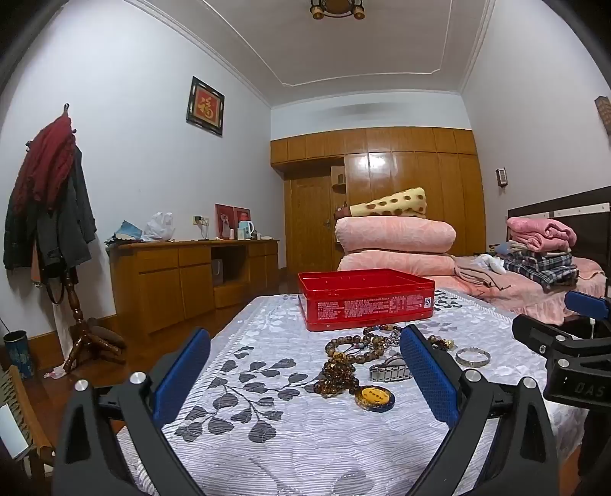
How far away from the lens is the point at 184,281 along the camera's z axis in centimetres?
162.0

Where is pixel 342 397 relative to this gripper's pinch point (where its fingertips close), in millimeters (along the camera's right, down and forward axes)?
(34, 94, 60)

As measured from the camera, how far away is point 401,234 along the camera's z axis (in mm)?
1098

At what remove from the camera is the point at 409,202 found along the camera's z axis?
1151 mm

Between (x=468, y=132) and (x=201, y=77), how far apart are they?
4086 mm

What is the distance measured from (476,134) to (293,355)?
428.2cm

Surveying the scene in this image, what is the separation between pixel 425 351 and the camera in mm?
82

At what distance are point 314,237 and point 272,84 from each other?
9.321ft

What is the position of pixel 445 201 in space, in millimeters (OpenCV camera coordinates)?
(2130, -902, 3064)

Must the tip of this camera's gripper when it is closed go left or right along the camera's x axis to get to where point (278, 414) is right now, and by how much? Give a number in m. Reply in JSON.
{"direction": "left", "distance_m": 0.023}

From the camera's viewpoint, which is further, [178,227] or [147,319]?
[178,227]

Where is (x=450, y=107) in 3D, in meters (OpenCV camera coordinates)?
(2.519, -2.650, 2.852)

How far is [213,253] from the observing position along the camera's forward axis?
2.15 meters

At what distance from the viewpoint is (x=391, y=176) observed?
3.29m

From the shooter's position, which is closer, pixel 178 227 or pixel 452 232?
pixel 452 232

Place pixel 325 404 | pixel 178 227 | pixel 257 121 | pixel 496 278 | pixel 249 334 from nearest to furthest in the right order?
pixel 325 404
pixel 249 334
pixel 496 278
pixel 178 227
pixel 257 121

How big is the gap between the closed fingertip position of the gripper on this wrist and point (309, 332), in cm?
25.2

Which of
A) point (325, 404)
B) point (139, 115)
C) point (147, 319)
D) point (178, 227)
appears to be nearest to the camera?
point (325, 404)

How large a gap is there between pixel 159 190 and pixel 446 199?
3741mm

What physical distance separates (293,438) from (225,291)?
2.04 m

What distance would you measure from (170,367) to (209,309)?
6.549ft

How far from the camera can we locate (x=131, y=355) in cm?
108.0

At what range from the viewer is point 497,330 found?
0.28 metres

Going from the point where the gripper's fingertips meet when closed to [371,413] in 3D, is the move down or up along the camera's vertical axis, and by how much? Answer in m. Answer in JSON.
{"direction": "down", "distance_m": 0.096}

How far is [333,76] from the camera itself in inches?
113.56

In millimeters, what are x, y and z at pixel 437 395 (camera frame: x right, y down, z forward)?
(47, 49, 64)

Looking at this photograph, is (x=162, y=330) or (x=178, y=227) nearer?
(x=162, y=330)
